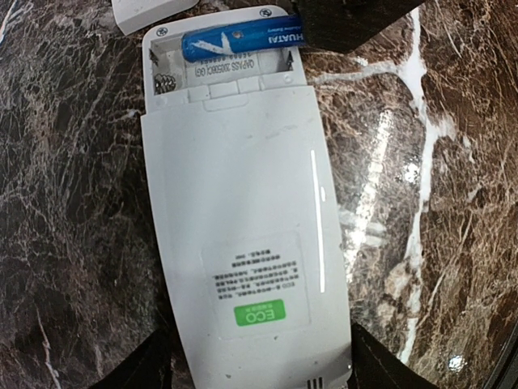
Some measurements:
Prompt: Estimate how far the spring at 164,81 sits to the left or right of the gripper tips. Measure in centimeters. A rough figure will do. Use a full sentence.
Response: Lining my fingers up with the spring at 164,81 takes a sideways move of 3 cm left.

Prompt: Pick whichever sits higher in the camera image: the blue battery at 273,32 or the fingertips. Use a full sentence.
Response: In the camera image, the blue battery at 273,32 appears higher than the fingertips.

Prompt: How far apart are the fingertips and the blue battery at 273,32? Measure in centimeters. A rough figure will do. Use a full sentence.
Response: Measured from the fingertips, the blue battery at 273,32 is 11 cm away.

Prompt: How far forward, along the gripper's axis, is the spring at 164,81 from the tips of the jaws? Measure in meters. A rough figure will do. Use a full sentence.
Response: Along the tool axis, the spring at 164,81 sits beyond the tool tip by 0.03 m.

